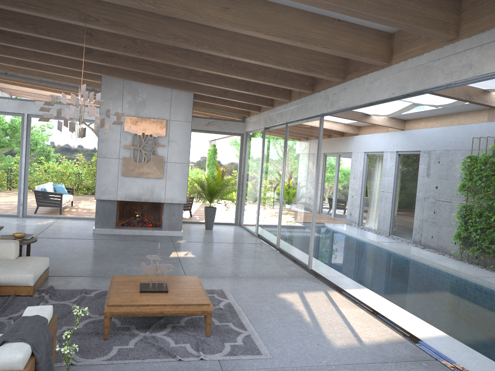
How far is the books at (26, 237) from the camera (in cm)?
650.6
